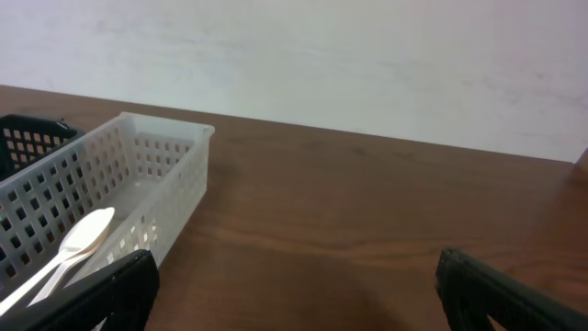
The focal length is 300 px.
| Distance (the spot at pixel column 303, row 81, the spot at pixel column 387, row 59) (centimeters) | 16 |
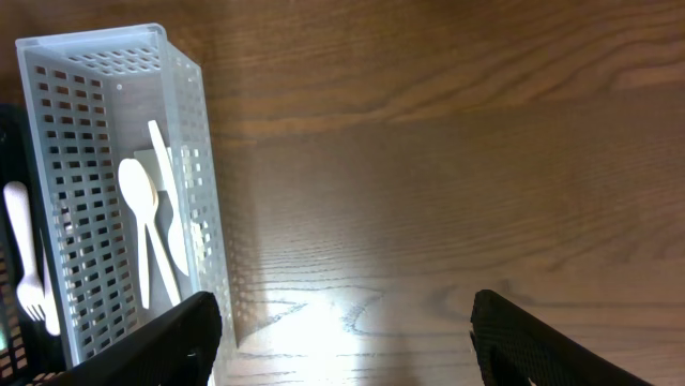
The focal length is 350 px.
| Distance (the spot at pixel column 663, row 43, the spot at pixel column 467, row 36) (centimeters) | 19 |
